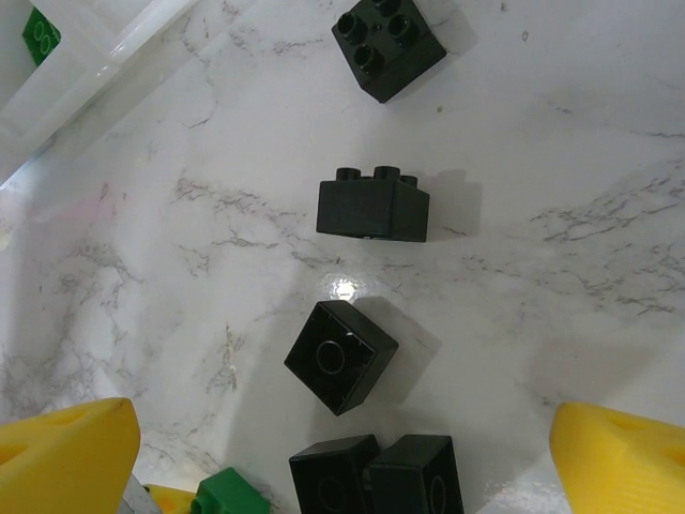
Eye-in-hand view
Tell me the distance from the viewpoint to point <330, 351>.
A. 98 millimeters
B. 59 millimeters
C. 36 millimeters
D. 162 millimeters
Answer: D
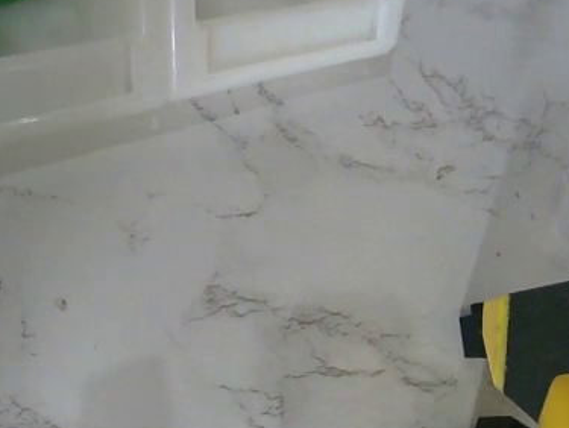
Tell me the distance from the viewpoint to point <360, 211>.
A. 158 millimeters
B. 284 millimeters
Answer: B
